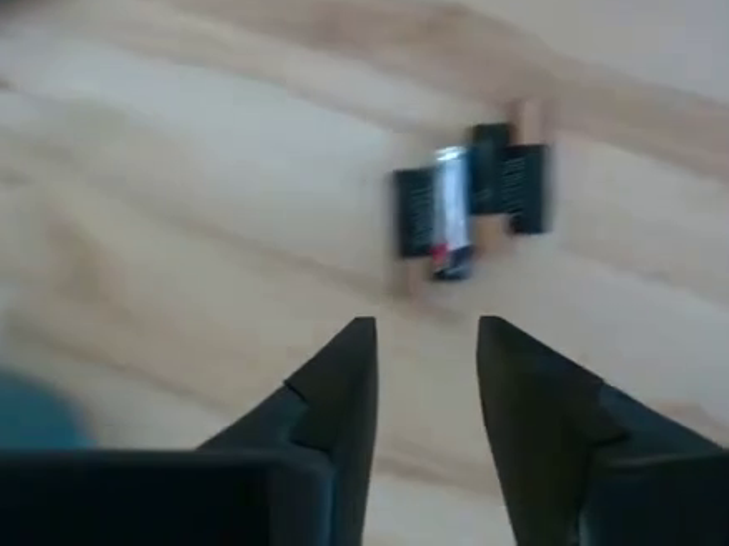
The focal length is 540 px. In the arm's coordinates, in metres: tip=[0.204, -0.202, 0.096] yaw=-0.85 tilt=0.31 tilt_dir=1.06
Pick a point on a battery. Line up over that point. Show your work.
Battery: pixel (453, 247)
Going straight down, the gripper lands at: (430, 284)
Offset right in the picture: about 0.008 m
Offset up in the picture: about 0.015 m
Picture right, in the arm's axes = (cos(yaw), sin(yaw)) = (cos(-0.85), sin(-0.85)) = (0.660, -0.751)
Picture up, in the arm's axes = (-sin(yaw), cos(yaw)) = (0.751, 0.660)
Move = offset right * picture right + offset up * picture up = 0.008 * (0.660, -0.751) + 0.015 * (0.751, 0.660) = (0.017, 0.004) m
Goal = tip + move = (0.204, -0.202) + (0.017, 0.004) = (0.221, -0.198) m
Length of the move = sqrt(0.017^2 + 0.004^2) = 0.017 m
Lined up before moving (within 0.02 m)? 0.017 < 0.02, so yes
